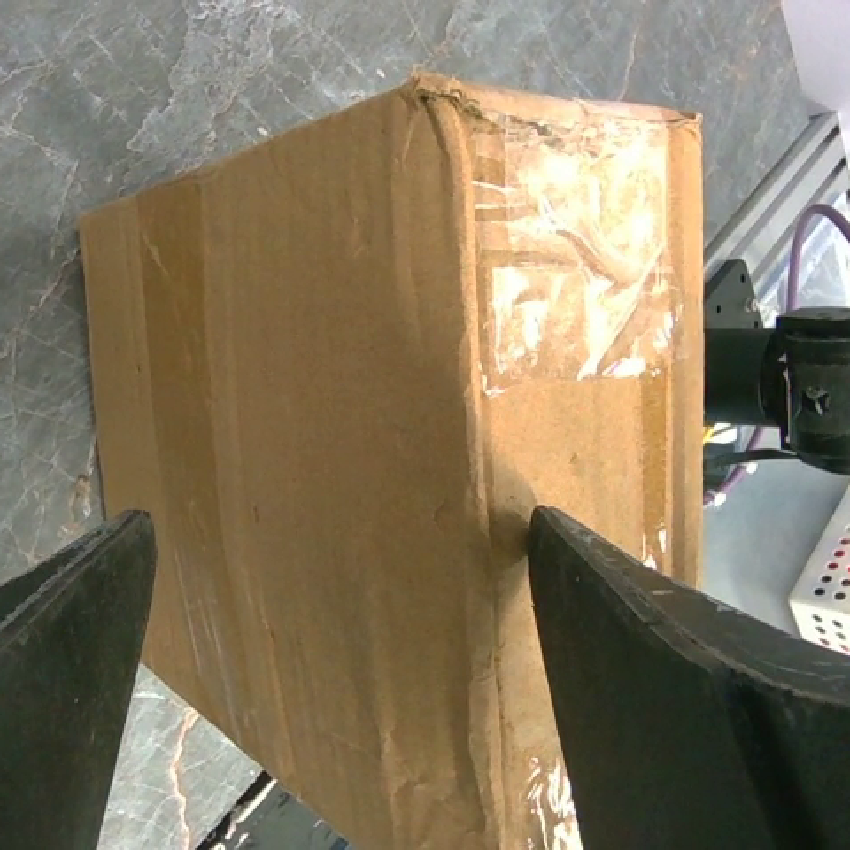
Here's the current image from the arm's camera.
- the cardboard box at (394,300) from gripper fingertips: 4.4 cm.
